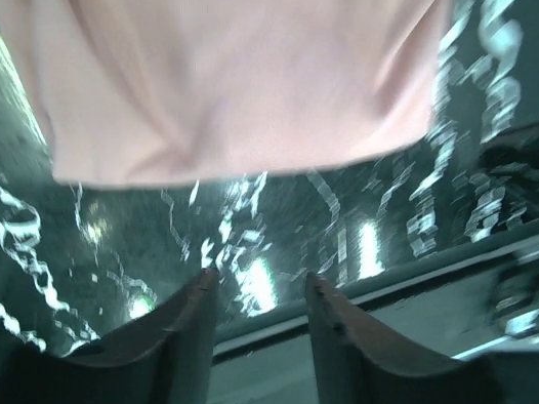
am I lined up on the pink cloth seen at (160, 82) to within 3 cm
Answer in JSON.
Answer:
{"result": false}
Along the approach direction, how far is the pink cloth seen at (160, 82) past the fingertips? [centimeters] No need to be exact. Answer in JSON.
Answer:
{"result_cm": 10}
